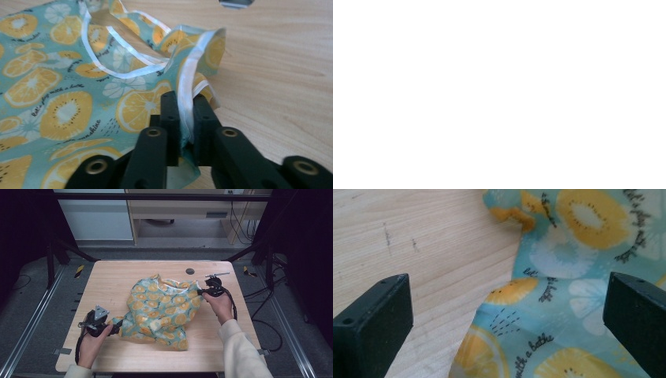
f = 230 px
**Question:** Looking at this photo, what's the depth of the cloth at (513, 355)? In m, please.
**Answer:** 0.122 m

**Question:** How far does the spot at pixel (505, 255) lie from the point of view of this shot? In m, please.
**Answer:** 0.182 m

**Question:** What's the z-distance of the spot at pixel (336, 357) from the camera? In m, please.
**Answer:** 0.059 m

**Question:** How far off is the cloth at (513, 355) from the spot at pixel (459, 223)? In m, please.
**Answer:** 0.127 m

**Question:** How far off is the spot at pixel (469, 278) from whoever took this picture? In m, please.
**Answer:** 0.172 m

